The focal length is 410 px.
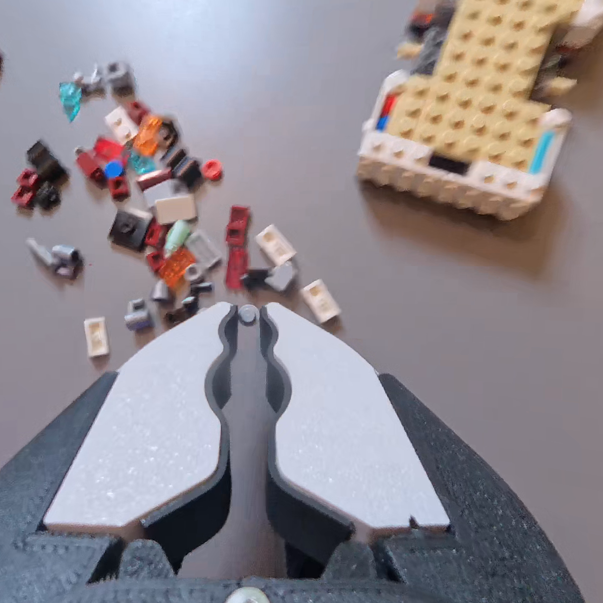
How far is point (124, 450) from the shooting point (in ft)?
0.228

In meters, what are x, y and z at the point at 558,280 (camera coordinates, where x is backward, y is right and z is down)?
(-0.174, 0.097, -0.007)

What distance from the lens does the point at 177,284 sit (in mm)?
172

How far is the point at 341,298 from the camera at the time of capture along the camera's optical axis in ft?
0.566

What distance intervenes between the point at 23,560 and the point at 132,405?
1.32 inches

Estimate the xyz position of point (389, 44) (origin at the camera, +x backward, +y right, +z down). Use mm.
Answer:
(-188, 34, -107)

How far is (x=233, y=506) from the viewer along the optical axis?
0.519ft

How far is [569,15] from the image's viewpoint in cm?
16.7

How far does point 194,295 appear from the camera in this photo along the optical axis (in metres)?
0.171

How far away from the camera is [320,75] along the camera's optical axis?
7.35 inches

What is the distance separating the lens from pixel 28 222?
17.6 cm

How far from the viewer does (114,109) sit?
18.5 centimetres

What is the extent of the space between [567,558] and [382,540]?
141 mm

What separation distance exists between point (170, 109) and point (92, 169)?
4.5 centimetres

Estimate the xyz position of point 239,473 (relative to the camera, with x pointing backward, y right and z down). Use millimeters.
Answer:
(-160, -27, 72)

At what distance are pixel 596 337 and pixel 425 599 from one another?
15.4cm
